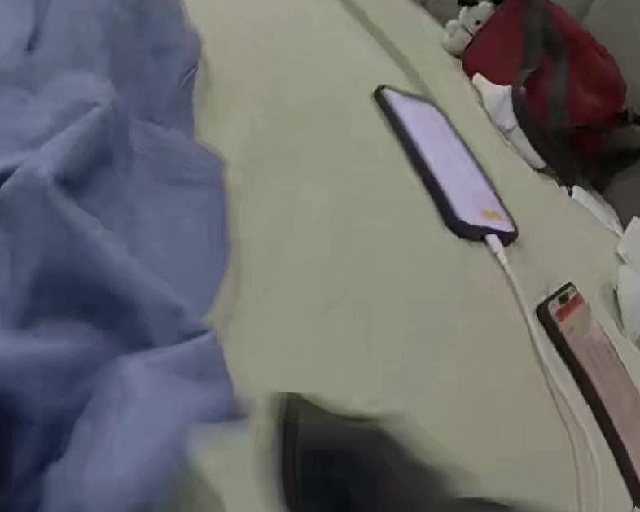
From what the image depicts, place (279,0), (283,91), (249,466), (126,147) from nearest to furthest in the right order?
(249,466) < (126,147) < (283,91) < (279,0)

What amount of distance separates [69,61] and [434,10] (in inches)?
32.41

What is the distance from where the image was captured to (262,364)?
171 millimetres

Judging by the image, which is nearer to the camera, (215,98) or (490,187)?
(215,98)

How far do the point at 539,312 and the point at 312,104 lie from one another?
0.699 ft

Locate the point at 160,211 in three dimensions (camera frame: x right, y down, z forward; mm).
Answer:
(-62, -17, 173)

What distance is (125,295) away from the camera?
0.395 ft

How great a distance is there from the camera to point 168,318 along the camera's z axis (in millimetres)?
126

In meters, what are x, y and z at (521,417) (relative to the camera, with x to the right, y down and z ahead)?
(0.112, 0.085, 0.234)

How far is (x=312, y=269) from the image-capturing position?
21.5cm

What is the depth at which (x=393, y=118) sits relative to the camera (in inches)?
14.61

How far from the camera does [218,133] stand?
0.241 metres

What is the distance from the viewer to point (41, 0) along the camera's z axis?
8.51 inches

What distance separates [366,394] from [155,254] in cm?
10.2

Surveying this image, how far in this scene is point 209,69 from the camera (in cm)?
28.0

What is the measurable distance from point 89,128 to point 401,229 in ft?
0.606

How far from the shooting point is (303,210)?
238mm

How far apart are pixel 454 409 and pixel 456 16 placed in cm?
78.4

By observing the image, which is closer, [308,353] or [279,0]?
[308,353]

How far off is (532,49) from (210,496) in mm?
625

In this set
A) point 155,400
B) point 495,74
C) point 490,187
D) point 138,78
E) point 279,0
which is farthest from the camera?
point 495,74

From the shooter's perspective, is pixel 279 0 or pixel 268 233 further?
pixel 279 0

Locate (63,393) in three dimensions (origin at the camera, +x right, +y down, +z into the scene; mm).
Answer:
(-62, 38, 104)
